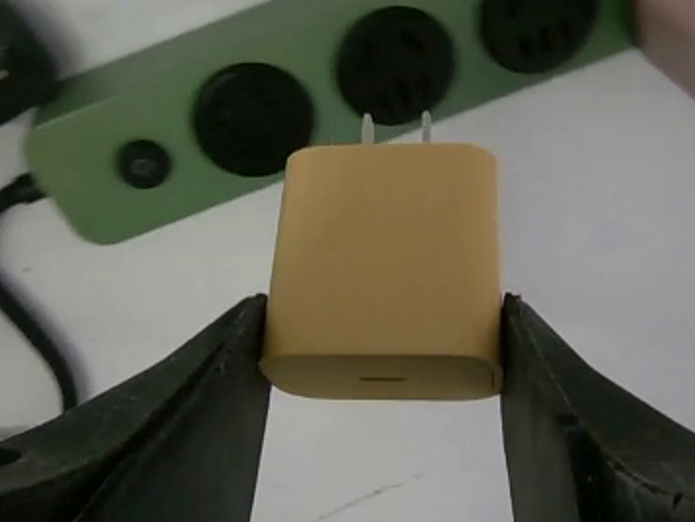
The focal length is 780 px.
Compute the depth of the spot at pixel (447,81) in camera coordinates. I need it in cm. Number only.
22.7
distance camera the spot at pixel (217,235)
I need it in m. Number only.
0.287
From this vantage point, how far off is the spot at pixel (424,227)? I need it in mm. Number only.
137
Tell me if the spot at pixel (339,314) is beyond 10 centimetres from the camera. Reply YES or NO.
YES
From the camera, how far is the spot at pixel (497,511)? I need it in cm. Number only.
41.0
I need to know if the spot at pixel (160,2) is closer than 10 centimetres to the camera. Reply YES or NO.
NO
